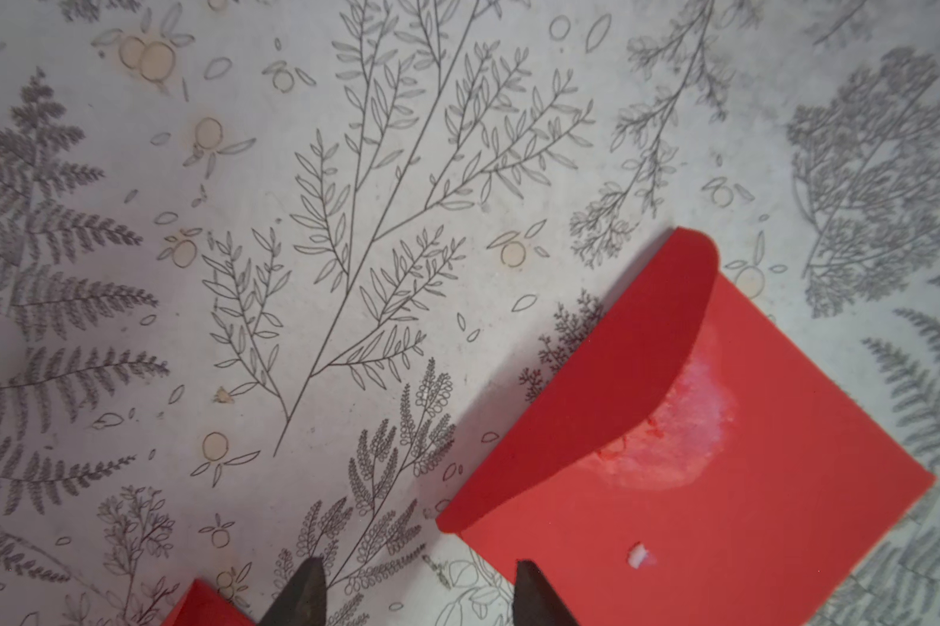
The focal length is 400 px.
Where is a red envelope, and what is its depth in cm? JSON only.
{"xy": [689, 445], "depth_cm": 11.6}
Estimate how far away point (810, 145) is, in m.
0.12
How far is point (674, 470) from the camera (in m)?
0.12
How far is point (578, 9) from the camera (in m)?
0.11
